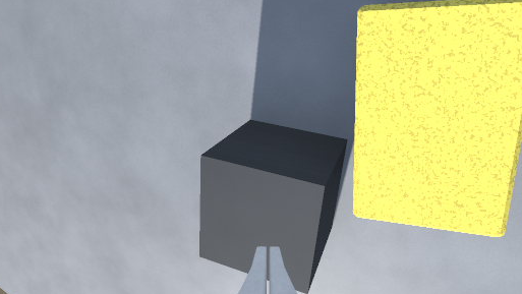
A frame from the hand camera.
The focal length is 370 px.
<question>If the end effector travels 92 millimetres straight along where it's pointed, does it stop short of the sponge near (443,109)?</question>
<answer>nope</answer>
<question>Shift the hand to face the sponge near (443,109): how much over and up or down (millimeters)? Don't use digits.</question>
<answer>right sixty-two millimetres, up twenty-three millimetres</answer>
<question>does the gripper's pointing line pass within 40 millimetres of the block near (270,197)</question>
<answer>yep</answer>
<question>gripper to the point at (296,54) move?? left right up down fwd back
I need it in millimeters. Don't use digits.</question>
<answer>right fourteen millimetres, up thirty-two millimetres, forward one hundred eleven millimetres</answer>
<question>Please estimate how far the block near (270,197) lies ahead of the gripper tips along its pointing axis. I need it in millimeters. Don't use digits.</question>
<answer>fifty-five millimetres</answer>
